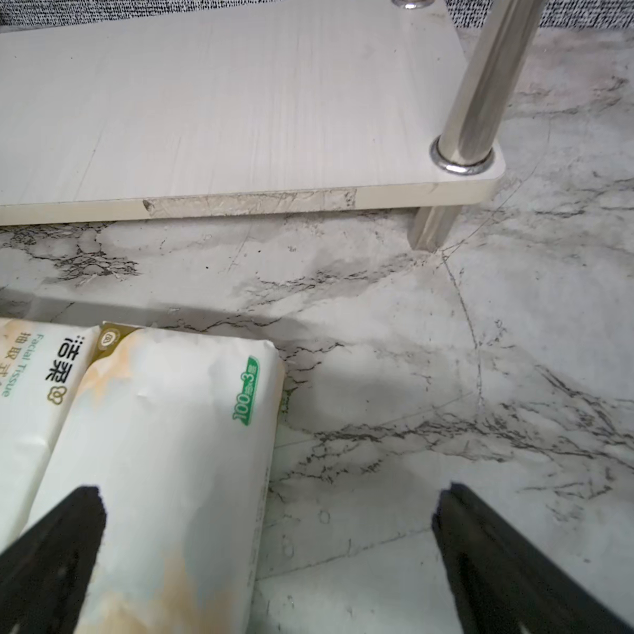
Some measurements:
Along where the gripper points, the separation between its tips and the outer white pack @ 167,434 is 5 cm.
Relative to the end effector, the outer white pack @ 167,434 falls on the left.
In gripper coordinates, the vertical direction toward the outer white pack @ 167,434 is down.
